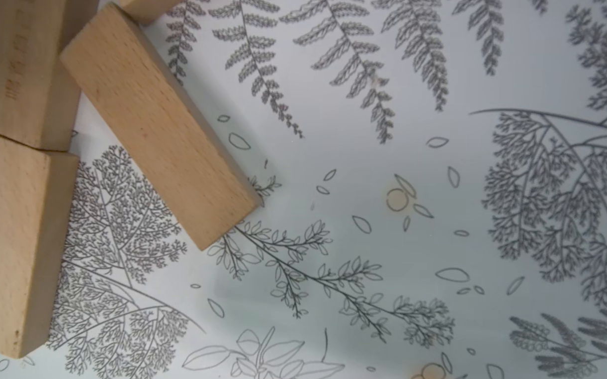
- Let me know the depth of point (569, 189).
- 12 centimeters
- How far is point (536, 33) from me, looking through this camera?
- 12 centimeters
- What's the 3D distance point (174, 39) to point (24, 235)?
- 8 centimeters
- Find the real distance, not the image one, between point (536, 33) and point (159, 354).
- 17 centimeters
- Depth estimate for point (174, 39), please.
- 12 centimeters
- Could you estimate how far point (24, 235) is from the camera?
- 11 centimeters
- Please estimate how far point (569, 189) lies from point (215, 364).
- 14 centimeters
